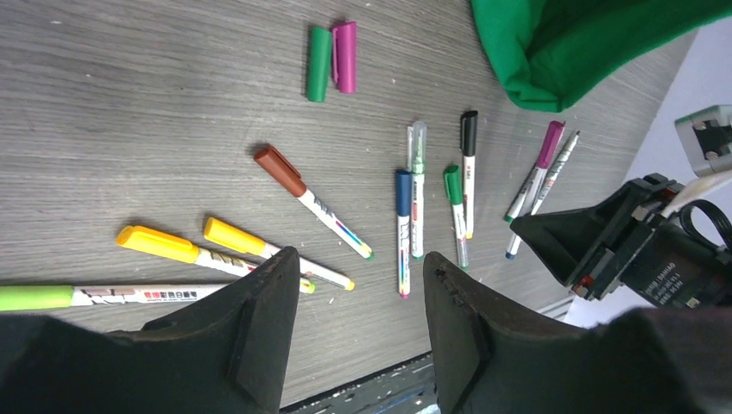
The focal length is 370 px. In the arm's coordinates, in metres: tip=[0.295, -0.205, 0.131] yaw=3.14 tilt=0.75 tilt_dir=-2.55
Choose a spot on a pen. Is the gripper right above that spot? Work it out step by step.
Pen: pixel (270, 159)
Going straight down, the gripper lands at: (248, 171)
Gap right in the image ~ 0.010 m
Gap up in the image ~ 0.008 m
Image right, in the arm's axes = (cos(yaw), sin(yaw)) = (cos(3.14), sin(3.14)) = (-1.000, 0.002)
Image up, in the arm's axes = (-sin(yaw), cos(yaw)) = (-0.002, -1.000)
Move = gap right * image right + gap up * image up = 0.010 * (-1.000, 0.002) + 0.008 * (-0.002, -1.000) = (-0.010, -0.008) m
New position = tip + move = (0.295, -0.205) + (-0.010, -0.008) = (0.285, -0.213) m
Length of the move = sqrt((-0.010)**2 + (-0.008)**2) = 0.013 m
Lined up (within 0.02 m)? 0.013 < 0.02, so yes
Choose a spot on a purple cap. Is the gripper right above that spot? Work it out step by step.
Purple cap: pixel (343, 30)
Going straight down, the gripper lands at: (248, 171)
Gap right in the image ~ 0.064 m
Gap up in the image ~ 0.077 m
Image right, in the arm's axes = (cos(yaw), sin(yaw)) = (cos(3.14), sin(3.14)) = (-1.000, 0.002)
Image up, in the arm's axes = (-sin(yaw), cos(yaw)) = (-0.002, -1.000)
Move = gap right * image right + gap up * image up = 0.064 * (-1.000, 0.002) + 0.077 * (-0.002, -1.000) = (-0.064, -0.077) m
New position = tip + move = (0.295, -0.205) + (-0.064, -0.077) = (0.231, -0.282) m
Length of the move = sqrt((-0.064)**2 + (-0.077)**2) = 0.100 m
Lined up (within 0.02 m)? 0.100 >= 0.02, so no
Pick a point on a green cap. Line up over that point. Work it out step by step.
Green cap: pixel (453, 185)
Going straight down, the gripper lands at: (248, 171)
Gap right in the image ~ 0.183 m
Gap up in the image ~ -0.055 m
Image right, in the arm's axes = (cos(yaw), sin(yaw)) = (cos(3.14), sin(3.14)) = (-1.000, 0.002)
Image up, in the arm's axes = (-sin(yaw), cos(yaw)) = (-0.002, -1.000)
Move = gap right * image right + gap up * image up = 0.183 * (-1.000, 0.002) + (-0.055) * (-0.002, -1.000) = (-0.183, 0.055) m
New position = tip + move = (0.295, -0.205) + (-0.183, 0.055) = (0.112, -0.150) m
Length of the move = sqrt((-0.183)**2 + 0.055**2) = 0.191 m
Lined up before the move (within 0.02 m)? 0.191 >= 0.02, so no
